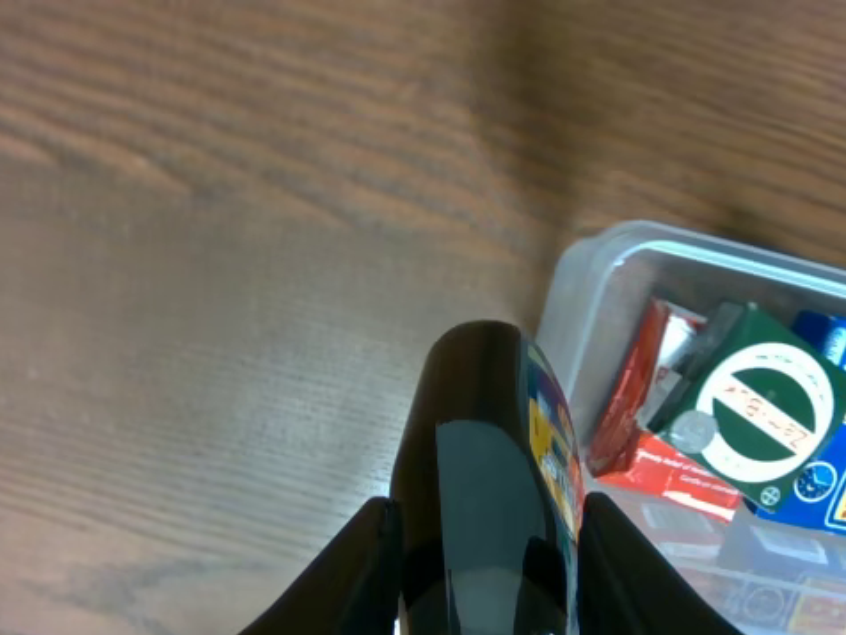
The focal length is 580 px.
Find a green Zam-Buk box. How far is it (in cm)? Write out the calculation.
Pixel: (759, 401)
Edge pixels: (688, 357), (820, 450)
Size in pixels = √((820 - 688)² + (450 - 357)²) = 161 px
Actual size ≈ 6.4 cm
Depth = focal length · actual size / size in pixels = 580 · 6.4 / 161 = 23.1 cm
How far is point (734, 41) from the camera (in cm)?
25.8
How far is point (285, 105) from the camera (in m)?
0.256
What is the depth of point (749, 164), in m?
0.269
